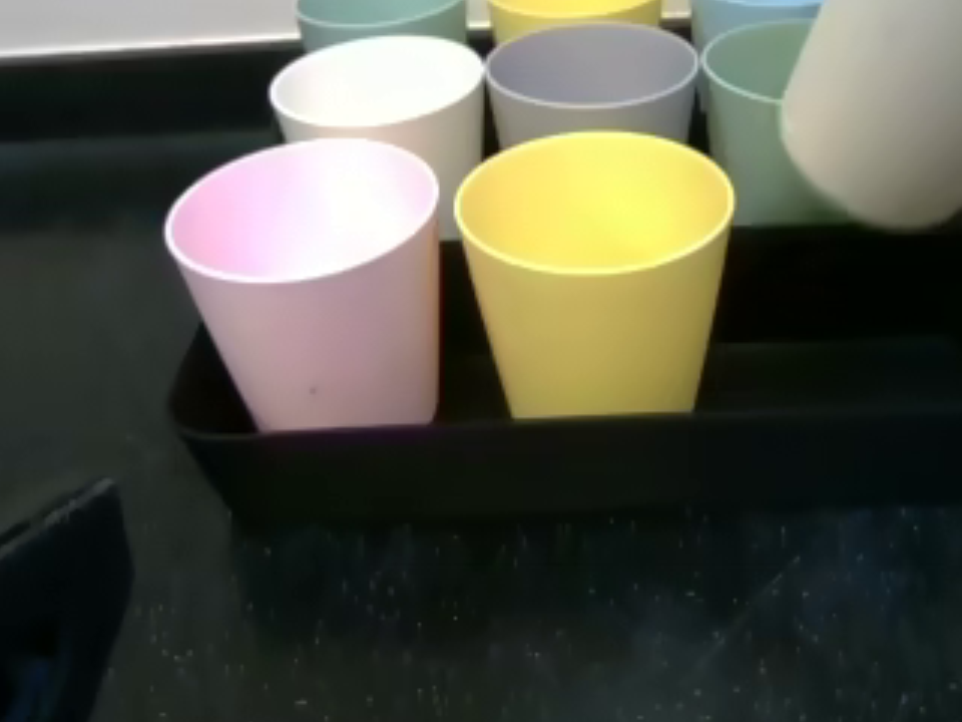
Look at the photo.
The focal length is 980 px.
Which is it in the photo: is the black tray at (918,419) to the left or to the right of the pink cup?
right
Does the pink cup have a width above 0.049 meters? Answer yes or no.
yes
To drag the pink cup across to the black tray at (918,419), does it go up or down in the image?
down
